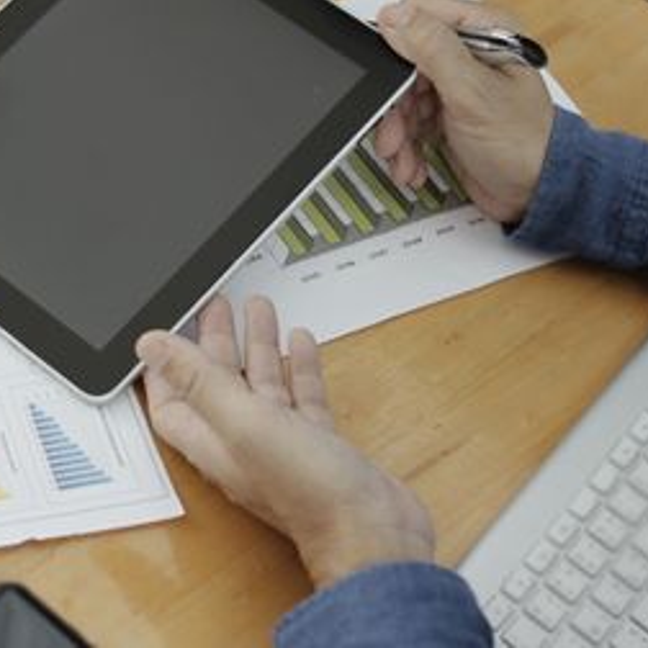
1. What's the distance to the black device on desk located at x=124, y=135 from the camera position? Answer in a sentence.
The distance from the camera to the black device on desk located at x=124, y=135 is 1.2m.
